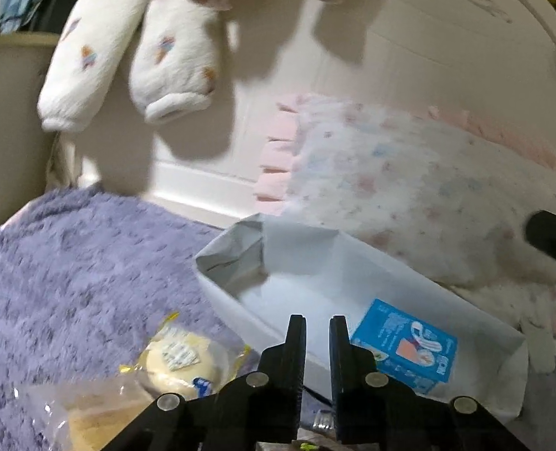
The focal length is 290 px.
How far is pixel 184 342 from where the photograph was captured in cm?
24.5

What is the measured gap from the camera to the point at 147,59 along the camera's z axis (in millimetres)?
380

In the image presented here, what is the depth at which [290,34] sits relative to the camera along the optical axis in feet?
1.353

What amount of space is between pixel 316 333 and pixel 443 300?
0.153 meters

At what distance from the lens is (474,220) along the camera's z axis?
346 mm

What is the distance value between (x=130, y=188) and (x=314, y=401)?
544 millimetres

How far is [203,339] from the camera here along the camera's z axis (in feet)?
0.823

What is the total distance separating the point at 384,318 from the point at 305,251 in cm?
13.1

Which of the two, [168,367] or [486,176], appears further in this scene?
[486,176]

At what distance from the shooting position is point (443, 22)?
34.7cm

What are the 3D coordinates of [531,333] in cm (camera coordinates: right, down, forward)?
(44.5, 18.5, 33.4)

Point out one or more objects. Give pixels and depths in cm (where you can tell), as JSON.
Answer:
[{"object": "purple blanket", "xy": [57, 259]}, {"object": "yellow snack packet", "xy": [183, 353], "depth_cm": 23.4}, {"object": "white bin", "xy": [407, 278], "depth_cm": 28.1}]

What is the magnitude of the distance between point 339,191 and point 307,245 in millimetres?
84

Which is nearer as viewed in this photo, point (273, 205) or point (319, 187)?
point (319, 187)

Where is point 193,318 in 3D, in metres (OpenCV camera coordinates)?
(-0.102, 0.107, 0.316)

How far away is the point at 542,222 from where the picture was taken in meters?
0.085

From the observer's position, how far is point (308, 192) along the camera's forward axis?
38.9 cm

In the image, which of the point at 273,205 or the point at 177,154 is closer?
the point at 273,205
